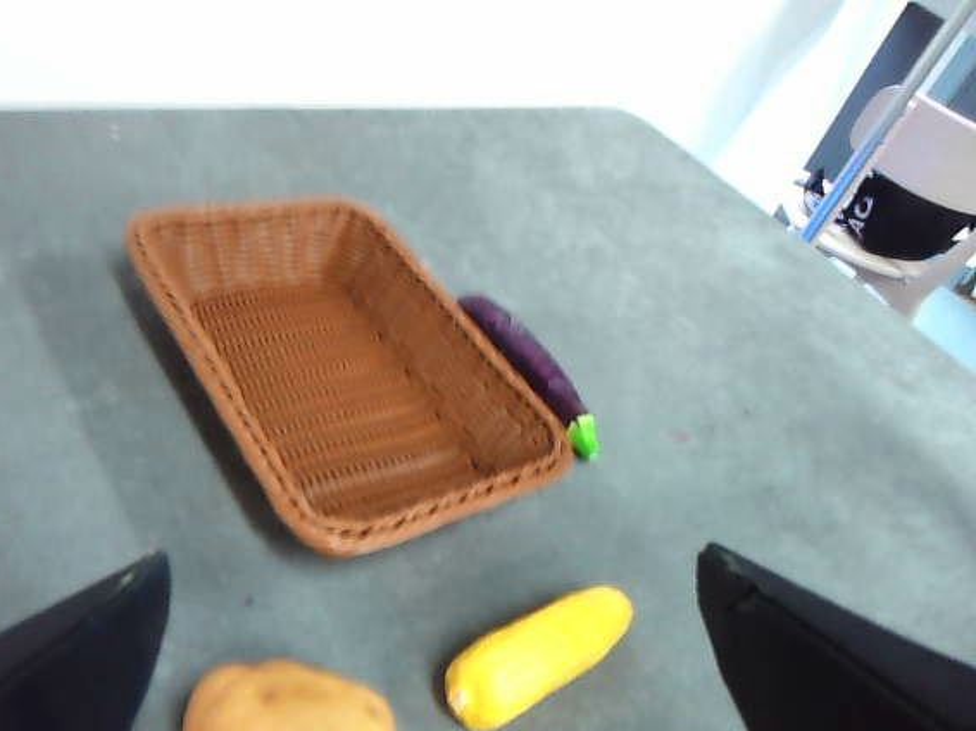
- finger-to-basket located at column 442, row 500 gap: 30 cm
